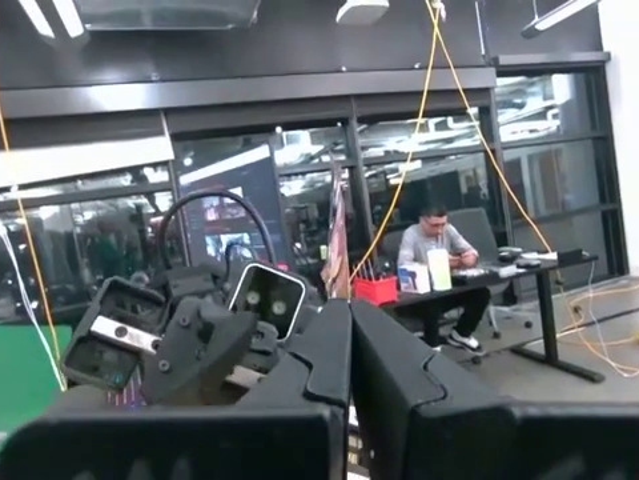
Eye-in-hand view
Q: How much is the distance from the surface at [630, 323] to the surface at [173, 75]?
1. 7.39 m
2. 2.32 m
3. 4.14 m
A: 3
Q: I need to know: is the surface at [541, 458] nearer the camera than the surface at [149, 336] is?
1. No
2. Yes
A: 2
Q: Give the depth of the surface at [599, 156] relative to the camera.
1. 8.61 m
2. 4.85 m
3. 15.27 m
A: 2
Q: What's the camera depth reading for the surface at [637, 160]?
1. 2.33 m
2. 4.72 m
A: 2
